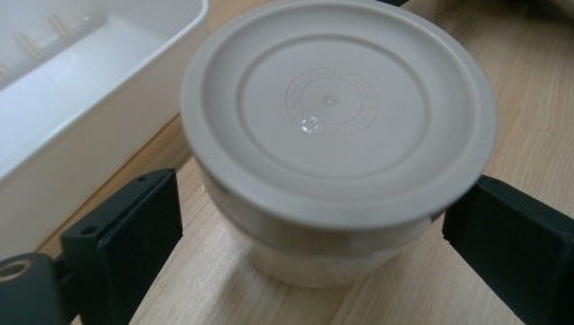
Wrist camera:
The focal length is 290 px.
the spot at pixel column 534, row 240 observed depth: 2.5 inches.
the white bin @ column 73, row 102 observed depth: 7.4 inches.
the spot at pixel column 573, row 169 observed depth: 6.2 inches.
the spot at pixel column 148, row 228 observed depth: 2.9 inches.
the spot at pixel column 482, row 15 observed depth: 9.0 inches.
